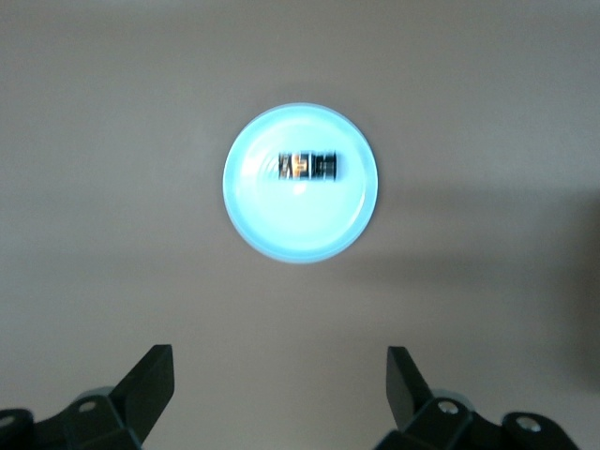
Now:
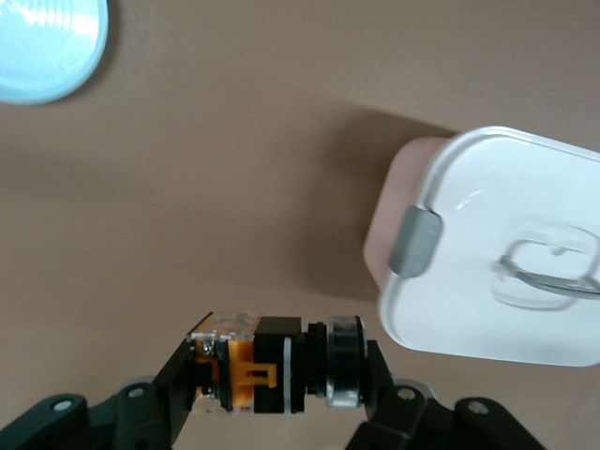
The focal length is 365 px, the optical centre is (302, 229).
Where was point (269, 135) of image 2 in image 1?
[526, 239]
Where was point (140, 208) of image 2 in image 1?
[411, 331]
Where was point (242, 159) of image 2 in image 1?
[502, 268]
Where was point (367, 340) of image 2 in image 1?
on the gripper
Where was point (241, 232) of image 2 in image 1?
[512, 339]
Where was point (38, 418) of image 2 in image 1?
on the gripper
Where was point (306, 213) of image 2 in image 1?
[579, 308]
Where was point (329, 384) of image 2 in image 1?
moved
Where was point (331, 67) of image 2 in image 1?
[579, 161]
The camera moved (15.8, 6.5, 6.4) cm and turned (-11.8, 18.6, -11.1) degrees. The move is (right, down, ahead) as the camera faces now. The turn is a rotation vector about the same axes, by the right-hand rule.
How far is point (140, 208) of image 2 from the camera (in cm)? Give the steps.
Match in image 1: (411, 331)
Lens distortion: small
Corrected for the turn = (411, 331) rotated by (11.8, -18.6, 11.1) degrees = (275, 258)
Disparity in x = 275 - 140 = 135 px
Pixels from centre = 275 - 302 = -27 px
Depth = (focal length × move right - pixels from centre × move ahead) / disparity = (365 × 15.8 - (-27) × 6.4) / 135 = (5767 - (-172.8)) / 135 = 5939.8 / 135 = 44.0 cm
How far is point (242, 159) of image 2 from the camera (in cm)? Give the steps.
Match in image 1: (502, 268)
Lens distortion: small
Corrected for the turn = (502, 268) rotated by (11.8, -18.6, 11.1) degrees = (364, 215)
Disparity in x = 364 - 242 = 122 px
Pixels from centre = 364 - 302 = 62 px
Depth = (focal length × move right - pixels from centre × move ahead) / disparity = (365 × 15.8 - 62 × 6.4) / 122 = (5767 - 396.8) / 122 = 5370.2 / 122 = 44.0 cm
